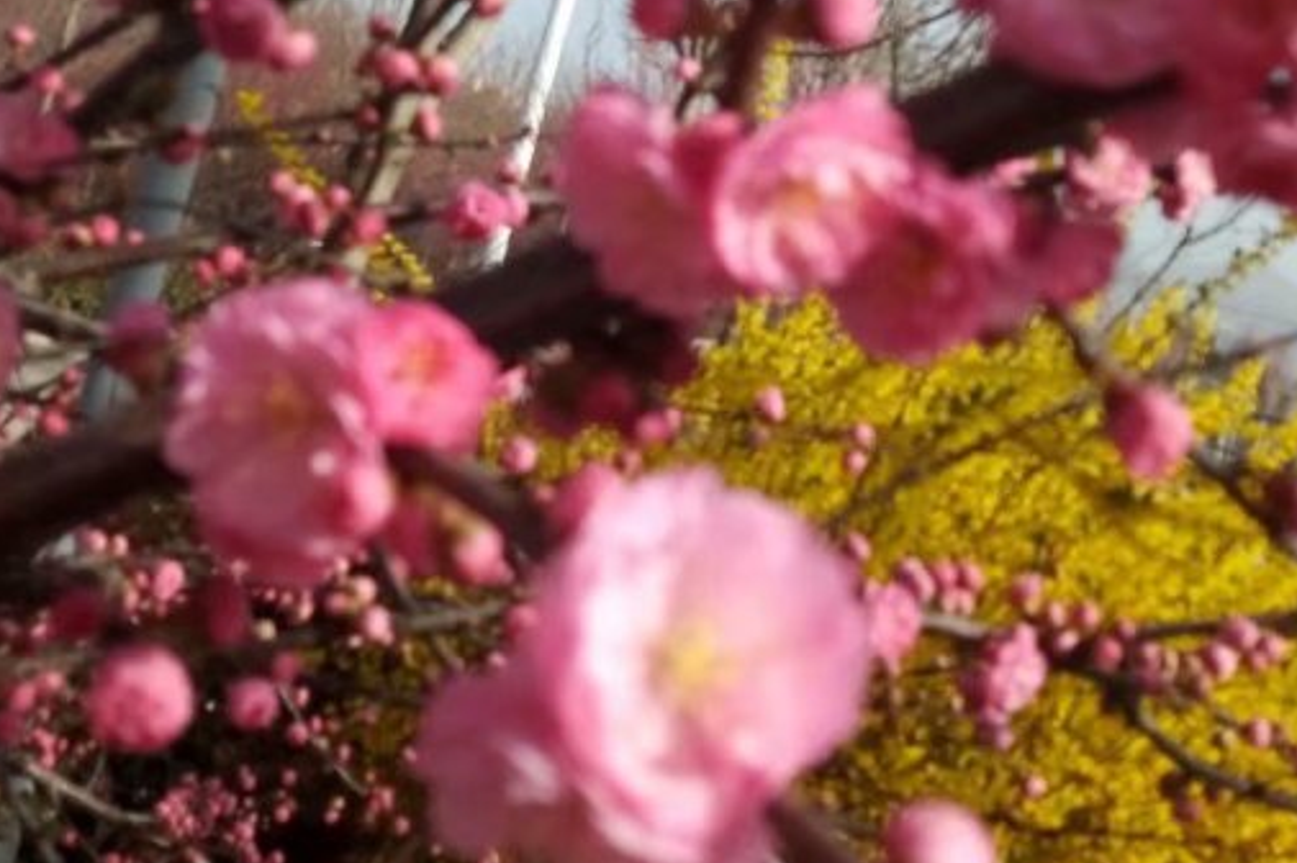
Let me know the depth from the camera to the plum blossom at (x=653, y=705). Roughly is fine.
5 in

